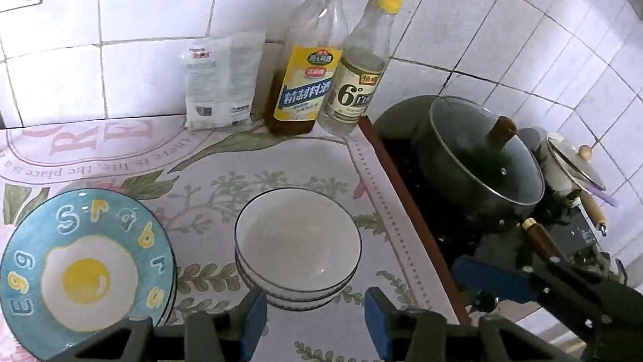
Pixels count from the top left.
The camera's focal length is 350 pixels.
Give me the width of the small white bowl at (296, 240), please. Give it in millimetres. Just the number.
114
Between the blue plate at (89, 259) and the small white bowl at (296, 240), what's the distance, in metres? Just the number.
0.216
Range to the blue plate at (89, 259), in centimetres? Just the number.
30.6
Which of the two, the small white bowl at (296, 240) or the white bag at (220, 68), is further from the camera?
white bag
